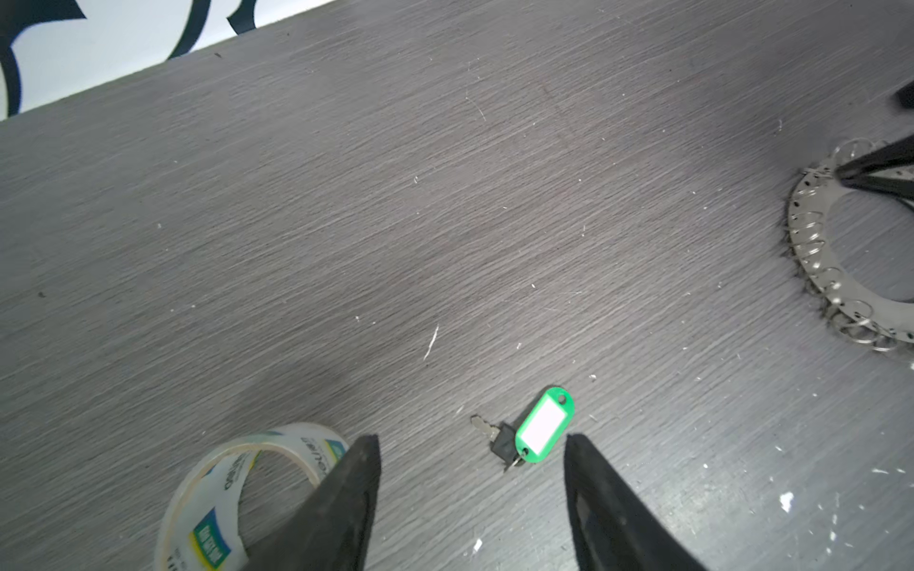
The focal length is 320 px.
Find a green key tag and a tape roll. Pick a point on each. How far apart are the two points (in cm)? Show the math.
Green key tag: pixel (541, 431), depth ~ 20.6 cm
Tape roll: pixel (198, 544), depth ~ 16.7 cm
Gap across the image ~ 19.2 cm
Depth gap = 20.6 - 16.7 = 3.9 cm
Distance = sqrt(gap across the image**2 + depth gap**2) = sqrt(19.2**2 + 3.9**2) = 19.6 cm
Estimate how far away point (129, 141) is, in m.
0.274
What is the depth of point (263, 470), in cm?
20.2
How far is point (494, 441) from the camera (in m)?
0.207
